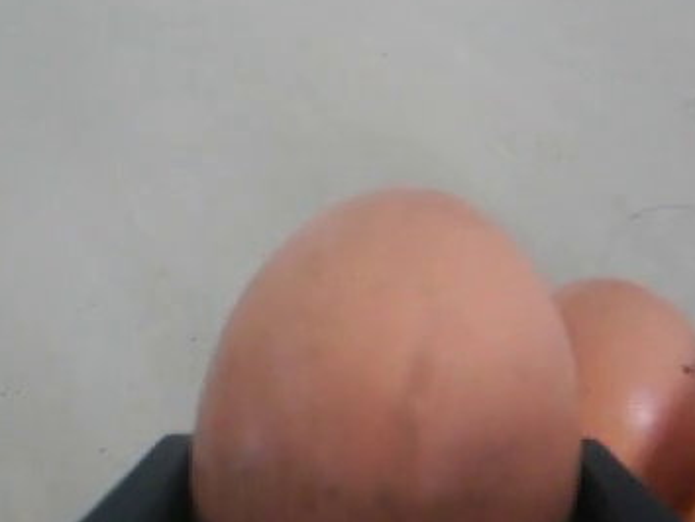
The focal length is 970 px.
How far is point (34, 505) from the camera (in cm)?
23.3
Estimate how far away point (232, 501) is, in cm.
9.3
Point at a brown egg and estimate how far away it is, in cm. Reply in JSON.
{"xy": [383, 483], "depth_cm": 8.8}
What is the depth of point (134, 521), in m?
0.093
